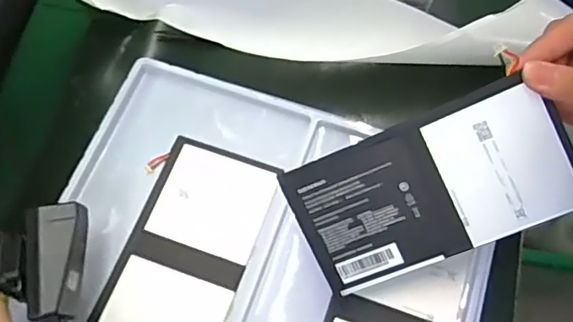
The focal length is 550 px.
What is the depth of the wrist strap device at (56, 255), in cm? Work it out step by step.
Edges: (56, 204), (56, 321)
Real size ≈ 7.4 cm
Size in the image = 321 - 204 = 117 px
Distance = focal length · real size / size in the image = 550 · 7.4 / 117 = 34.8 cm
